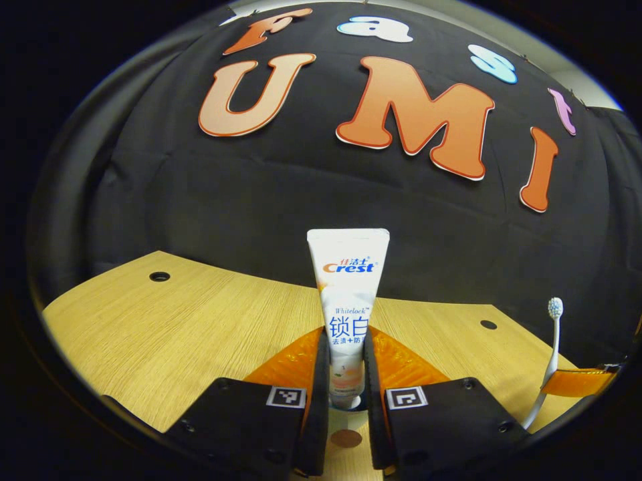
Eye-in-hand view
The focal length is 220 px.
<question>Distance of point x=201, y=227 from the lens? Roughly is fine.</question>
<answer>20 inches</answer>
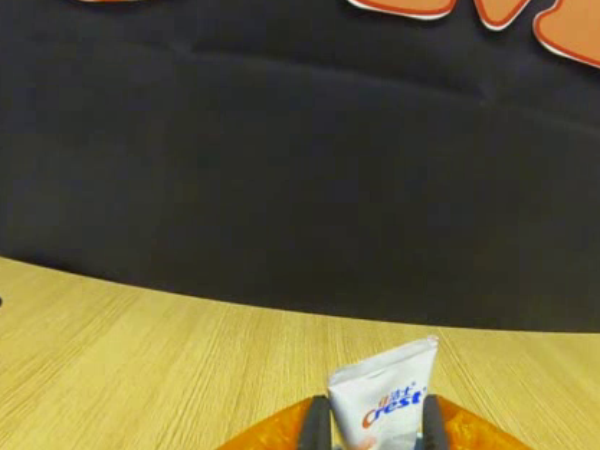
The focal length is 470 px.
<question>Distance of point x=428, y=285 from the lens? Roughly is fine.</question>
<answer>21 inches</answer>
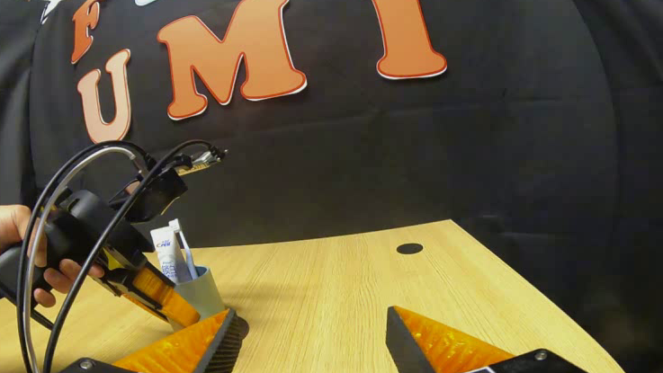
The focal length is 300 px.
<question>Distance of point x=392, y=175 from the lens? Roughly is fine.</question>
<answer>25 inches</answer>
